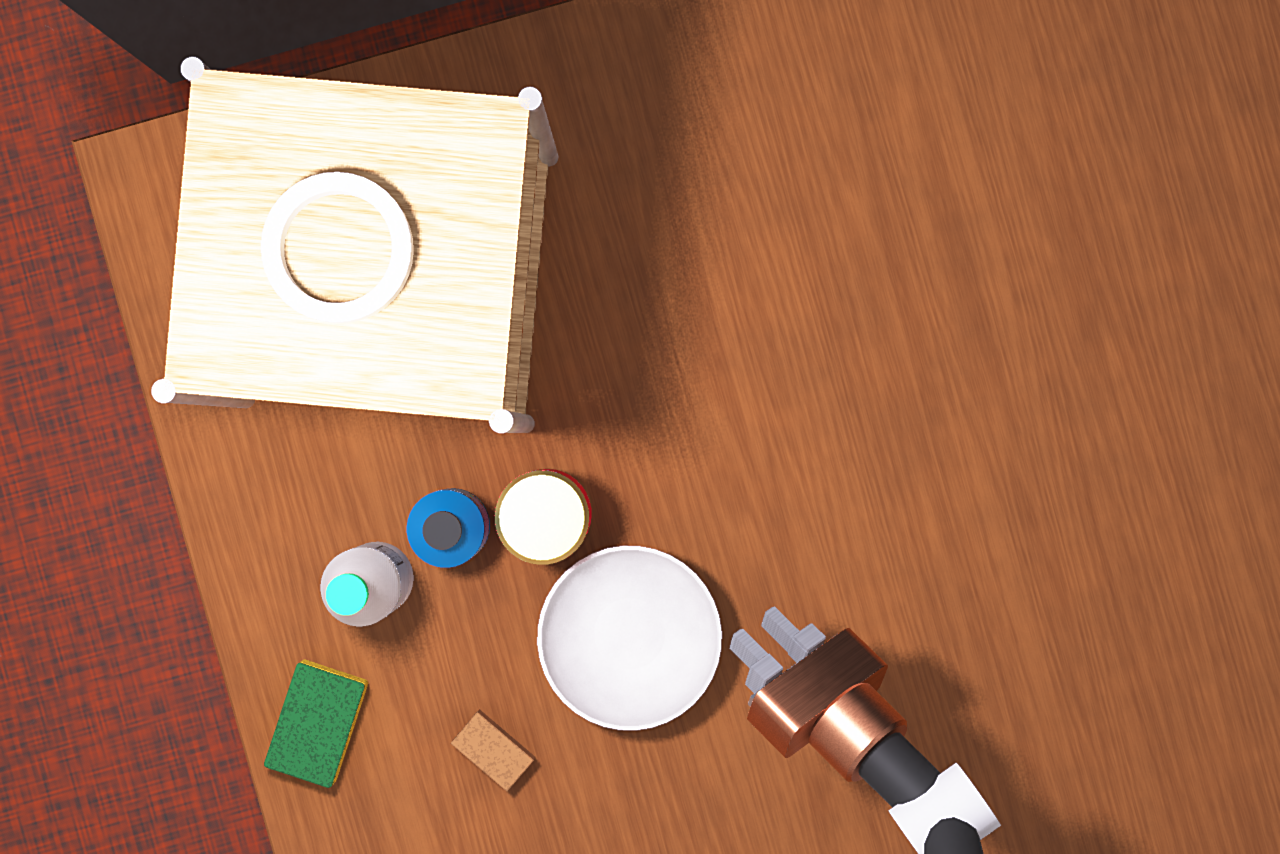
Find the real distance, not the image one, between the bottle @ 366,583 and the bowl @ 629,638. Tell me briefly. Roughly 0.29 meters in a straight line.
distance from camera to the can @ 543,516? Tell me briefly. Roughly 2.09 meters from the viewpoint.
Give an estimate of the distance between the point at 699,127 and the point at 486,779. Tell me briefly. They're about 0.56 meters apart.
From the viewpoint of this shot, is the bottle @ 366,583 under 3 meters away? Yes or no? yes
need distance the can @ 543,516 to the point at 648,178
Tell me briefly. 0.31 meters or so.
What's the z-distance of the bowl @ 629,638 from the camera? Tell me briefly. It's roughly 2.19 meters from the lens.
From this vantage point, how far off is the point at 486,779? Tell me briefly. Around 2.20 meters.
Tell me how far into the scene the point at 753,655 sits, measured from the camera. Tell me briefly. Looks like 2.05 meters.
